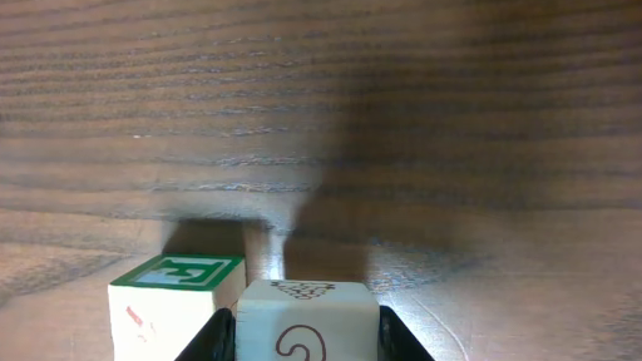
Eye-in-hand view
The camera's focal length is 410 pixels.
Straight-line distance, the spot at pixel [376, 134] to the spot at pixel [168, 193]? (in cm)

6.9 cm

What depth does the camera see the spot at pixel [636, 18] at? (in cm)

11.0 cm

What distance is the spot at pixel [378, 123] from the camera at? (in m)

0.120 m

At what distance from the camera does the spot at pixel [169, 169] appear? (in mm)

129 mm

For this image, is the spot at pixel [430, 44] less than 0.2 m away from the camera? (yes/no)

yes

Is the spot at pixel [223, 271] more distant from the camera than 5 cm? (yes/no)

yes

